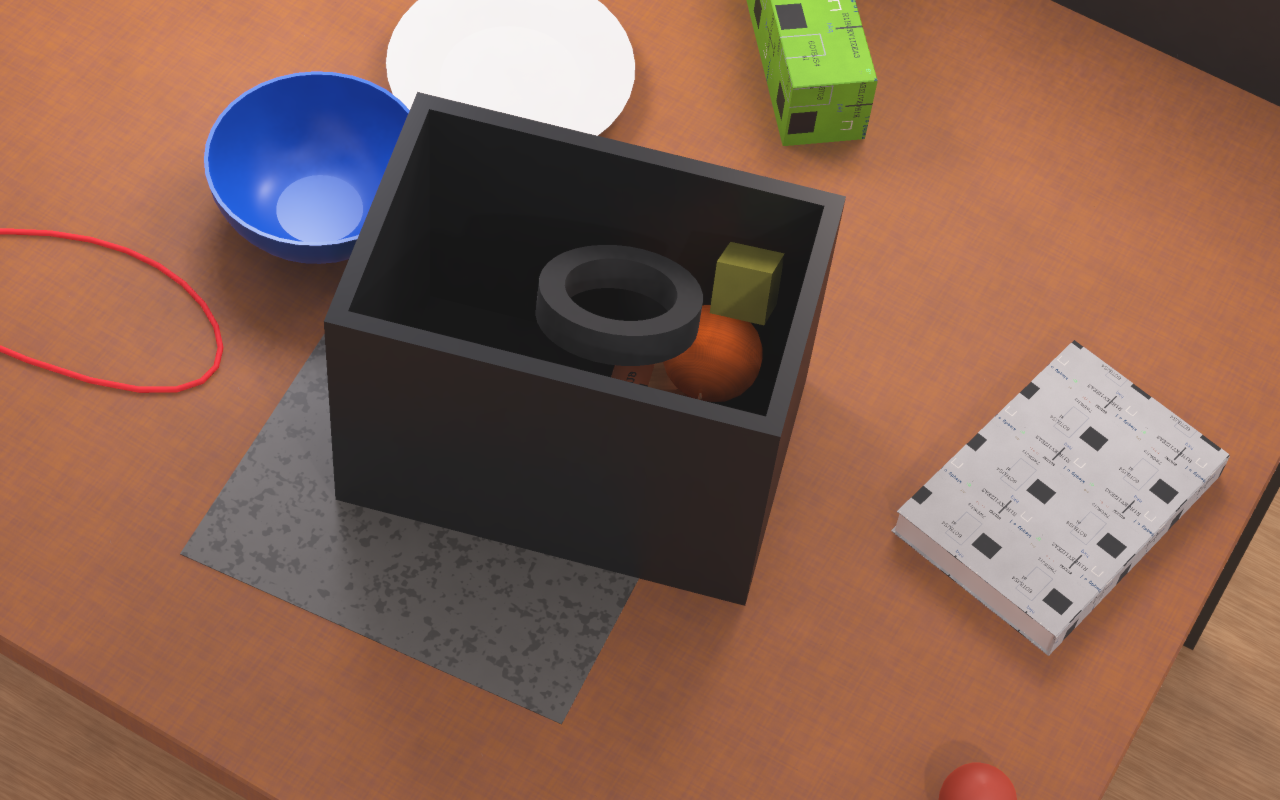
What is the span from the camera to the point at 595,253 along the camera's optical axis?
1725 mm

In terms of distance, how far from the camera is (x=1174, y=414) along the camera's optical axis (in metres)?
1.85

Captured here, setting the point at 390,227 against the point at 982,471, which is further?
the point at 982,471

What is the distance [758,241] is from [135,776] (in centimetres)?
110.3

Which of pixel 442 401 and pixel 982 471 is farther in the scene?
pixel 982 471

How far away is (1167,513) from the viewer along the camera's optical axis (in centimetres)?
180.4

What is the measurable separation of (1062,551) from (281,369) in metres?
0.58

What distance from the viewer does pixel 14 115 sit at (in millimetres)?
1968

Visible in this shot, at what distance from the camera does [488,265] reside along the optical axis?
72.60 inches

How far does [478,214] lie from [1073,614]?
0.50 m

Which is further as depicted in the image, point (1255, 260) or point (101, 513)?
point (1255, 260)

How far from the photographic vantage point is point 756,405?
73.23 inches

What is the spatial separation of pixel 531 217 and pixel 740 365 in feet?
0.63

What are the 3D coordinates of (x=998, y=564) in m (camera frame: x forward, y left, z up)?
(1.771, -0.251, -0.115)

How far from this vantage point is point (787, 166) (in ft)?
6.53

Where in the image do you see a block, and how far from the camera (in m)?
(746, 283), 1.700 m

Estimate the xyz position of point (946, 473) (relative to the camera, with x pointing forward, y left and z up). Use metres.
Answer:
(1.810, -0.219, -0.053)

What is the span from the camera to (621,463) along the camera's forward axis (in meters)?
1.66
